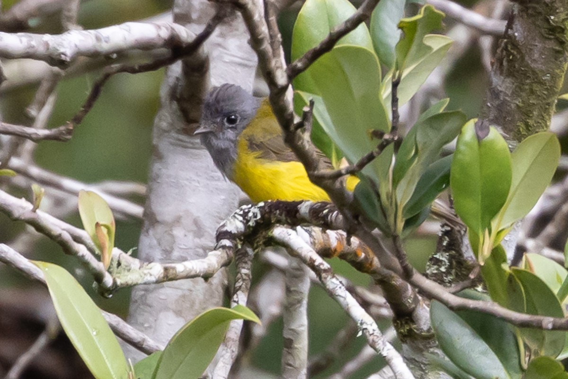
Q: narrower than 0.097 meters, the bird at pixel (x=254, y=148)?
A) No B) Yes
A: B
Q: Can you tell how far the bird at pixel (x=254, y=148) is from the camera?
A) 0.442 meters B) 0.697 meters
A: B
